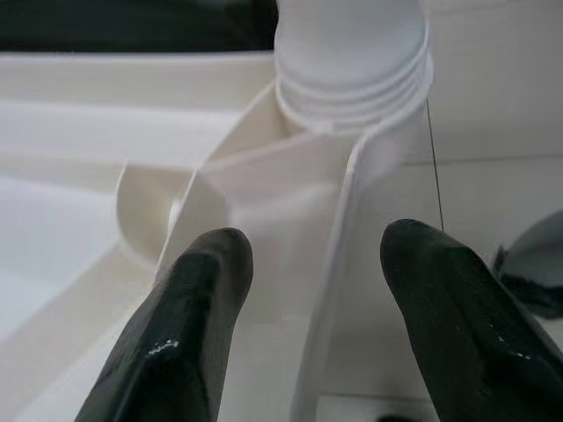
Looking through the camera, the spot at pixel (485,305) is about 62 millimetres away.
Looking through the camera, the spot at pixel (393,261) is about 96 millimetres away.
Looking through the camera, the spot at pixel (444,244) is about 77 millimetres away.
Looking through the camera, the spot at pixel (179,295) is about 61 millimetres away.
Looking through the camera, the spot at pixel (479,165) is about 902 millimetres away.
